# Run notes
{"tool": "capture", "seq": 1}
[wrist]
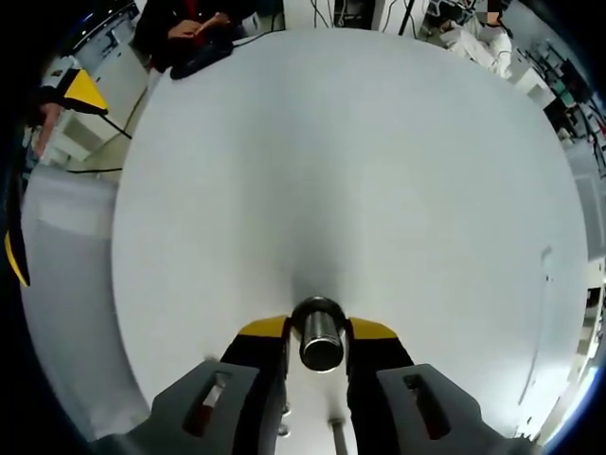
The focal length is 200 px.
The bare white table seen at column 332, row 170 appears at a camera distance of 15.5 cm.
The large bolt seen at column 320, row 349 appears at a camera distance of 7.3 cm.
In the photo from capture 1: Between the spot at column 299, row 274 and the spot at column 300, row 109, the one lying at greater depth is the spot at column 300, row 109.
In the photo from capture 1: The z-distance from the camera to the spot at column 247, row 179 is 15.5 cm.
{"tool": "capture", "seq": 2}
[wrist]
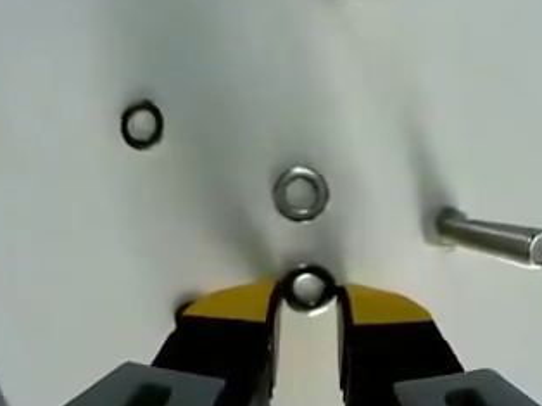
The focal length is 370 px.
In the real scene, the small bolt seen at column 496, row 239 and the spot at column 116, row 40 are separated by 15.2 cm, point to point.
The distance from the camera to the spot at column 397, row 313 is 9.3 cm.
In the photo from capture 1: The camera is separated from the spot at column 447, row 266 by 13.9 cm.
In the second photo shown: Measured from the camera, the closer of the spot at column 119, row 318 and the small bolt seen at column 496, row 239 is the small bolt seen at column 496, row 239.
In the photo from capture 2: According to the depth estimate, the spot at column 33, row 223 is 13.6 cm from the camera.
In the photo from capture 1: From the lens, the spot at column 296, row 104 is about 17.0 cm away.
